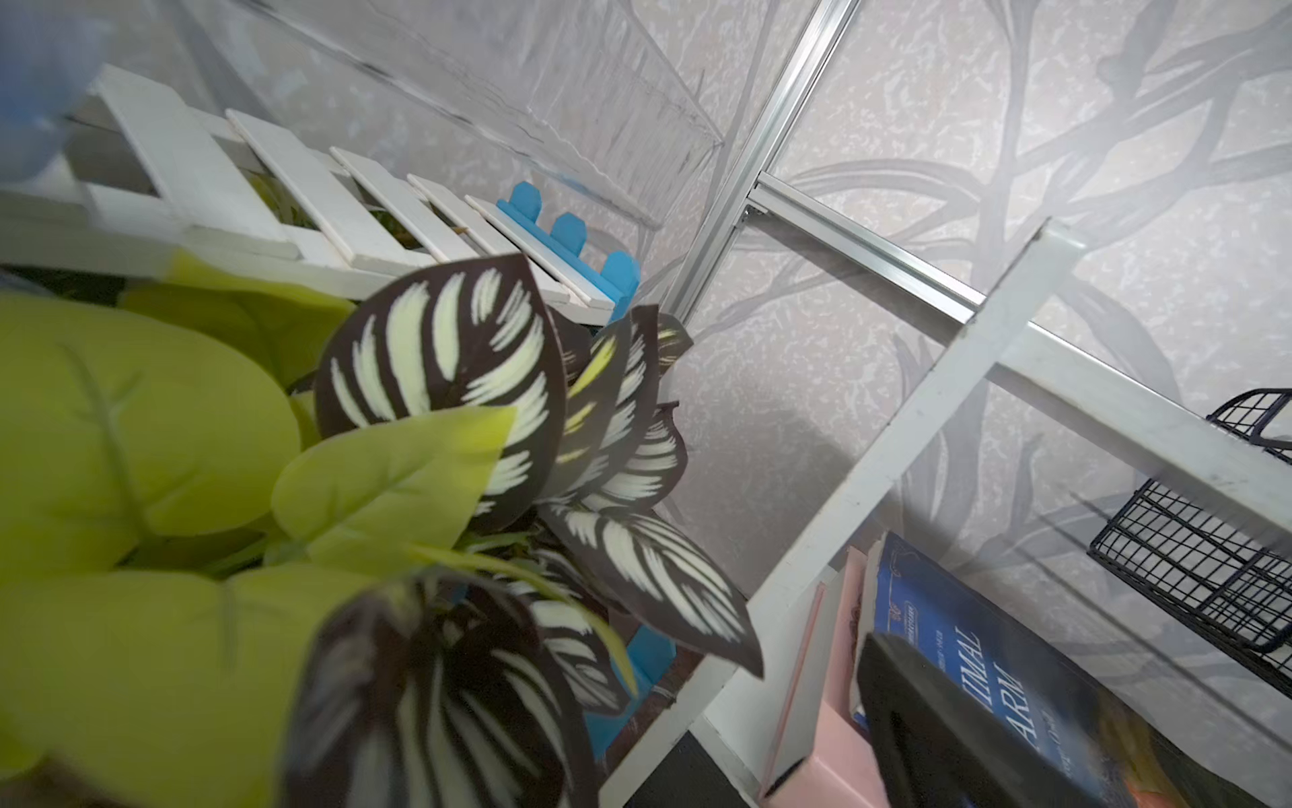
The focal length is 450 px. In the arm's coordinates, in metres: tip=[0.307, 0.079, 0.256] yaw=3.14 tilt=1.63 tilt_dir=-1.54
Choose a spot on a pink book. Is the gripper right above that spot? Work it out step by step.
Pink book: pixel (836, 776)
Spot straight below the gripper: (644, 656)
Gap right in the picture ~ 0.098 m
Gap up in the picture ~ 0.025 m (measured in the arm's xy plane; from this camera angle, the point appears below the landing spot)
Picture right, in the arm's axes = (cos(yaw), sin(yaw)) = (cos(3.14), sin(3.14)) = (-1.000, 0.002)
Picture up, in the arm's axes = (-sin(yaw), cos(yaw)) = (-0.002, -1.000)
Move = gap right * picture right + gap up * picture up = 0.098 * (-1.000, 0.002) + 0.025 * (-0.002, -1.000) = (-0.098, -0.025) m
Target = tip + move = (0.307, 0.079) + (-0.098, -0.025) = (0.209, 0.054) m
Distance to move = sqrt((-0.098)**2 + (-0.025)**2) = 0.101 m
Lined up (within 0.02 m)? 0.101 >= 0.02, so no
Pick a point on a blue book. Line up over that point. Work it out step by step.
Blue book: pixel (1074, 722)
Spot straight below the gripper: (644, 656)
Gap right in the picture ~ 0.243 m
Gap up in the picture ~ 0.071 m (measured in the arm's xy plane; from this camera angle, the point appears below the landing spot)
Picture right, in the arm's axes = (cos(yaw), sin(yaw)) = (cos(3.14), sin(3.14)) = (-1.000, 0.002)
Picture up, in the arm's axes = (-sin(yaw), cos(yaw)) = (-0.002, -1.000)
Move = gap right * picture right + gap up * picture up = 0.243 * (-1.000, 0.002) + 0.071 * (-0.002, -1.000) = (-0.243, -0.071) m
Target = tip + move = (0.307, 0.079) + (-0.243, -0.071) = (0.064, 0.008) m
Distance to move = sqrt((-0.243)**2 + (-0.071)**2) = 0.253 m
Lined up to begin with (within 0.02 m)? 0.253 >= 0.02, so no
